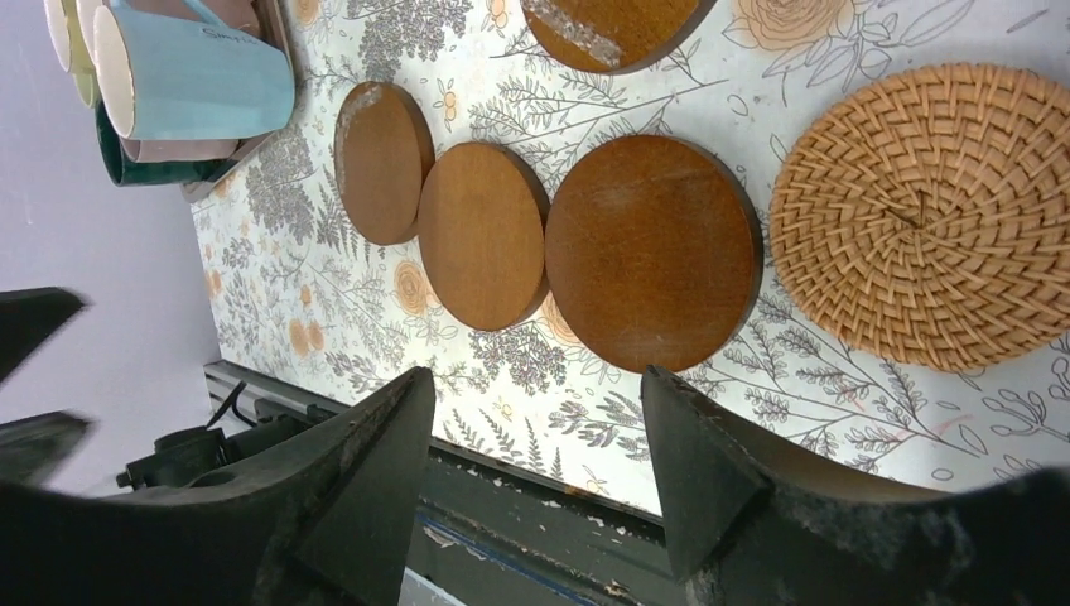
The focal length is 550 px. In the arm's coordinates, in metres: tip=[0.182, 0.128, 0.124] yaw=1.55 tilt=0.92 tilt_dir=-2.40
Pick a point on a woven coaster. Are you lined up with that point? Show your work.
Woven coaster: at (919, 221)
Spot straight below the gripper: (717, 302)
Gap right in the image ≈ 0.065 m
Gap up in the image ≈ 0.037 m
Image right, in the arm's axes = (cos(yaw), sin(yaw)) = (cos(1.55), sin(1.55)) = (0.021, 1.000)
Image up, in the arm's axes = (-sin(yaw), cos(yaw)) = (-1.000, 0.021)
Move = gap right · image right + gap up · image up = 0.065 · (0.021, 1.000) + 0.037 · (-1.000, 0.021) = (-0.036, 0.066) m
Goal = tip + move = (0.182, 0.128) + (-0.036, 0.066) = (0.146, 0.194) m
Distance to move = √((-0.036)² + 0.066²) = 0.075 m
Lined up (within 0.02 m)? 0.075 ≥ 0.02, so no
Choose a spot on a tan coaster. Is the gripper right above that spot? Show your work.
Tan coaster: at (384, 150)
Spot straight below the gripper: (717, 302)
Gap right in the image ≈ -0.236 m
Gap up in the image ≈ 0.067 m
Image right, in the arm's axes = (cos(yaw), sin(yaw)) = (cos(1.55), sin(1.55)) = (0.021, 1.000)
Image up, in the arm's axes = (-sin(yaw), cos(yaw)) = (-1.000, 0.021)
Move = gap right · image right + gap up · image up = -0.236 · (0.021, 1.000) + 0.067 · (-1.000, 0.021) = (-0.072, -0.235) m
Goal = tip + move = (0.182, 0.128) + (-0.072, -0.235) = (0.110, -0.107) m
Distance to move = √((-0.072)² + (-0.235)²) = 0.246 m
Lined up (within 0.02 m)? 0.246 ≥ 0.02, so no
